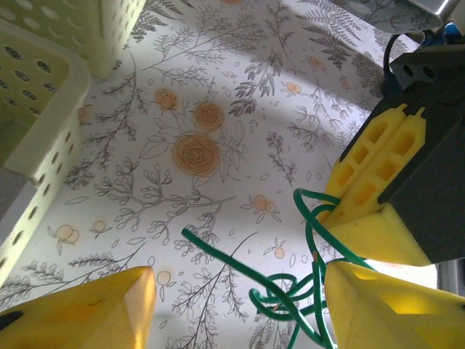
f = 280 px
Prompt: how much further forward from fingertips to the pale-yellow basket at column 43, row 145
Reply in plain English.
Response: Roughly 3.9cm.

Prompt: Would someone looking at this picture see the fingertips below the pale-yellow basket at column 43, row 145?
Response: Yes.

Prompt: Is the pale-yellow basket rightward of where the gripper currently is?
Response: no

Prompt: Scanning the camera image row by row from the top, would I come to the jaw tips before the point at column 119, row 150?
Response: No.

